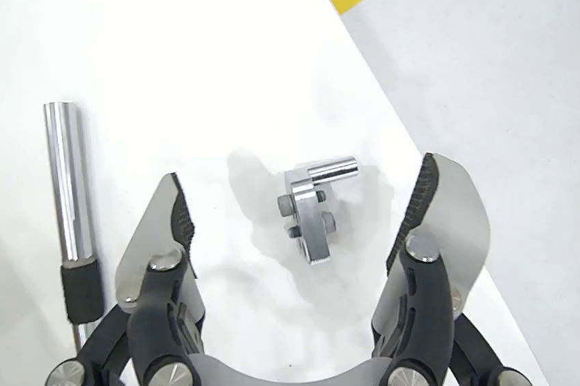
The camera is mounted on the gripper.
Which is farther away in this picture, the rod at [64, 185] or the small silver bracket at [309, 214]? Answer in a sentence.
Between the rod at [64, 185] and the small silver bracket at [309, 214], the one lying at greater depth is the rod.
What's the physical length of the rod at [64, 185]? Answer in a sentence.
Judging from the image, the rod at [64, 185] is about 12 cm long.
